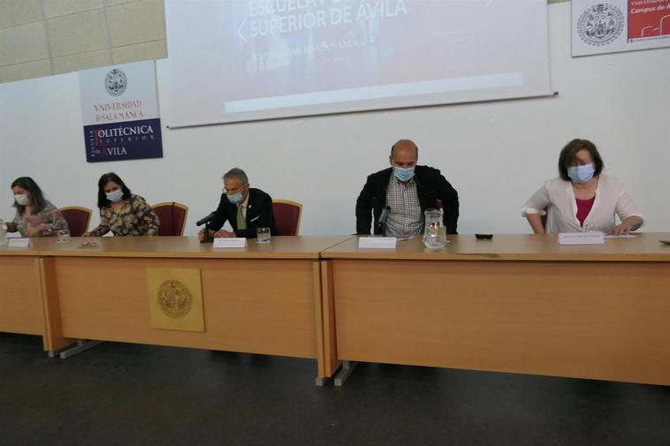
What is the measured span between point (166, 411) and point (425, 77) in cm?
271

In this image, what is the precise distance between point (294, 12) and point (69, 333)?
9.01 feet

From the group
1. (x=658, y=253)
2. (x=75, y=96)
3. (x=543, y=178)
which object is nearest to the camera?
(x=658, y=253)

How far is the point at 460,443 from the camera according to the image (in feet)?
4.37

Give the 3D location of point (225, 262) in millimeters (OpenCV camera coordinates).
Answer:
(-469, 171, 1846)

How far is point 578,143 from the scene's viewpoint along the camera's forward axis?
1967 millimetres

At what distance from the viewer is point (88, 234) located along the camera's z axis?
109 inches

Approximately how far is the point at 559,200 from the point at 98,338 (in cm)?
234

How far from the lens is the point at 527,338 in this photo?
1.51m

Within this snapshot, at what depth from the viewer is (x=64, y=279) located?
2.16 metres

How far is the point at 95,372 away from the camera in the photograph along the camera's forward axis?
2.01 metres

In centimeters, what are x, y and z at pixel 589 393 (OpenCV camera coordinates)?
(95, 64, 161)

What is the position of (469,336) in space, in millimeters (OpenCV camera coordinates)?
(494, 417, 1574)

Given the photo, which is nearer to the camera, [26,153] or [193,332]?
[193,332]

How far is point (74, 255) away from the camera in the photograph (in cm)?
209

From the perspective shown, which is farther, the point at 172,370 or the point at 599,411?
the point at 172,370

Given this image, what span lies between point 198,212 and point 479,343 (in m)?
3.07

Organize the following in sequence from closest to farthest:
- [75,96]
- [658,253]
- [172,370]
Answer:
[658,253] < [172,370] < [75,96]

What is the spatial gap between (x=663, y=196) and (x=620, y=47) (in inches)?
41.1

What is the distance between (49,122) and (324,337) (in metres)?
4.24

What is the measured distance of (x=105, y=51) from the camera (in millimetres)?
4129

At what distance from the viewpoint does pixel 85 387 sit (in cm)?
186

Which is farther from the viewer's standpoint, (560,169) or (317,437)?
(560,169)
